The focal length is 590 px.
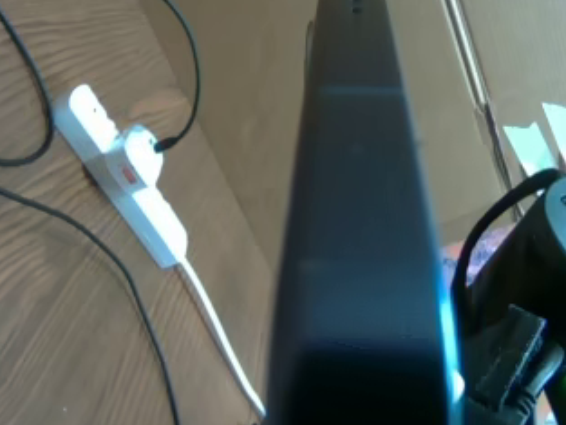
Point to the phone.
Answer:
(357, 261)

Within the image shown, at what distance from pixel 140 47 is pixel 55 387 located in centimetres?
54.6

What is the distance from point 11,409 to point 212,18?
0.686m

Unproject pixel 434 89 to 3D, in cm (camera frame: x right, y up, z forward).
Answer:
(24.2, 19.4, 92.3)

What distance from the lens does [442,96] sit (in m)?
0.925

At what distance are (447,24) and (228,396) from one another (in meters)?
0.624

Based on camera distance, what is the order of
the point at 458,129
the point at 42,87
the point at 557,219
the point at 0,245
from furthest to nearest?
the point at 458,129
the point at 42,87
the point at 0,245
the point at 557,219

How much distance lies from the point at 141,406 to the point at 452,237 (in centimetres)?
66.5

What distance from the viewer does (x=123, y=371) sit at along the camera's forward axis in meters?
0.502

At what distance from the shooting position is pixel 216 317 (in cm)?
73.4

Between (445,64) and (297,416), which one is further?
(445,64)

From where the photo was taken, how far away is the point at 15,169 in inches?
18.44

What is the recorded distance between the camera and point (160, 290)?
62.1 centimetres

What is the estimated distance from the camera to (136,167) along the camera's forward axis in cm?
55.8

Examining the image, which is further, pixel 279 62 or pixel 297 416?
pixel 279 62

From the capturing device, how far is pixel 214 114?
0.962 meters

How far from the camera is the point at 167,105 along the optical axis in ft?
2.795

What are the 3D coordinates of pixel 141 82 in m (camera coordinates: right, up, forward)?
(-0.185, 0.172, 0.793)
